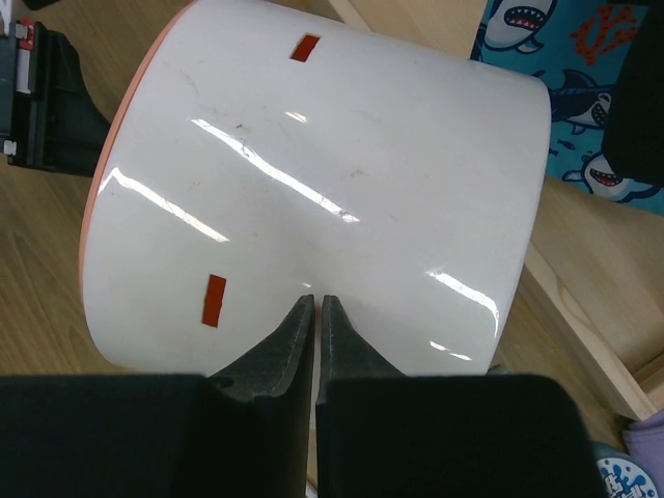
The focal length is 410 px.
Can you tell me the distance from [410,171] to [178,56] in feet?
0.346

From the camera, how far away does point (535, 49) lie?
238 mm

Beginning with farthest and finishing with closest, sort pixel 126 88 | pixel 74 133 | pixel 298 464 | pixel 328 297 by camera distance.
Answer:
pixel 126 88 → pixel 74 133 → pixel 328 297 → pixel 298 464

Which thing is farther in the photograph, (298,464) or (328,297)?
(328,297)

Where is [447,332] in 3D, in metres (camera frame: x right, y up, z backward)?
(0.041, -0.030, -0.148)

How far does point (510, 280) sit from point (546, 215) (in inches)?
11.16

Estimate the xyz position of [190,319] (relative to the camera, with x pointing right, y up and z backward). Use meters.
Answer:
(-0.059, -0.028, -0.165)

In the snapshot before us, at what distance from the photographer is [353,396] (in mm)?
34

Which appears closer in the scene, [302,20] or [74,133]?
[302,20]

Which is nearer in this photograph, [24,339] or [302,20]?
[302,20]

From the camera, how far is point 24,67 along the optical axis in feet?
0.922

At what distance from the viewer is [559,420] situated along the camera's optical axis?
0.031m

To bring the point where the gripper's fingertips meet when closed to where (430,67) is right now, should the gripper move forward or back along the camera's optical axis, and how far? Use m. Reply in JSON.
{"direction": "forward", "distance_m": 0.023}

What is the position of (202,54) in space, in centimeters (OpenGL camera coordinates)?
(-5.4, 8.0, -16.5)

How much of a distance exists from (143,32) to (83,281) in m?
0.404

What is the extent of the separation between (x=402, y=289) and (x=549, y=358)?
298 mm

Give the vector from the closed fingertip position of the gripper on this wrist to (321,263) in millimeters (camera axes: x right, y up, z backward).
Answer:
(1, 15, -4)

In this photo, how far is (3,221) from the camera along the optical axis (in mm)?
431

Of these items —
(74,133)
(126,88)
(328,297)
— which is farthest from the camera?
(126,88)

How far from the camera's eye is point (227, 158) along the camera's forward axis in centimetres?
15.6

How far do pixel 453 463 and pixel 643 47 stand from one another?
0.180 meters

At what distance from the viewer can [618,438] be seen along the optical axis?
0.355 meters

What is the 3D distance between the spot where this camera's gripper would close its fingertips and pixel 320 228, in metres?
0.028

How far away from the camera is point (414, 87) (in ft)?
0.539

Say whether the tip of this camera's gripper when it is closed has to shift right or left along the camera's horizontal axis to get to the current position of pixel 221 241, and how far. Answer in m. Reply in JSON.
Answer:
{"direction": "left", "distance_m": 0.037}

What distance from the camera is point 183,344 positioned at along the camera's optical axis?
17.1cm
